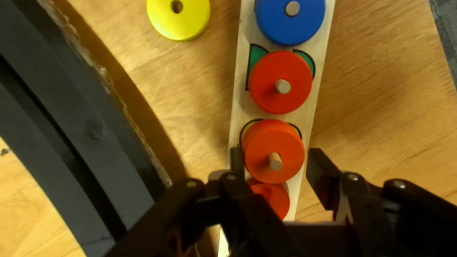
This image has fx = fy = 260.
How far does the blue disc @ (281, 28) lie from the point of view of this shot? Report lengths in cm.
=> 14.5
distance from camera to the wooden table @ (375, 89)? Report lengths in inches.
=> 7.0
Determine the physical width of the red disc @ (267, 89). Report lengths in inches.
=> 1.4
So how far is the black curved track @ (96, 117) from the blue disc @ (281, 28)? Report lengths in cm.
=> 11.2
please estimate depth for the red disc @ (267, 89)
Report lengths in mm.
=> 154
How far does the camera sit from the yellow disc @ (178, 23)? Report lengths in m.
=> 0.156
